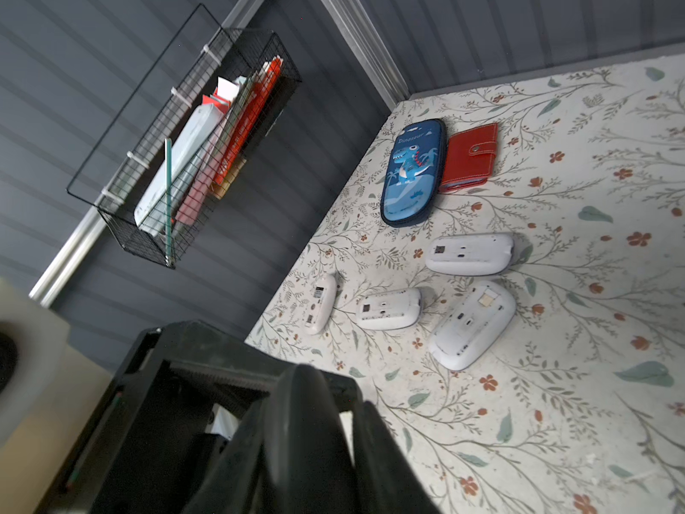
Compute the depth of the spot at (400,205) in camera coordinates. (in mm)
504 mm
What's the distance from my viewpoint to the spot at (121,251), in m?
0.509 m
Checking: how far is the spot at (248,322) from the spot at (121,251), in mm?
309 mm
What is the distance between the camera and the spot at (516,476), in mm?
290 mm
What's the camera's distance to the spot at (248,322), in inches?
27.4 in
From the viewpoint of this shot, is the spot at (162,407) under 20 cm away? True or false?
true
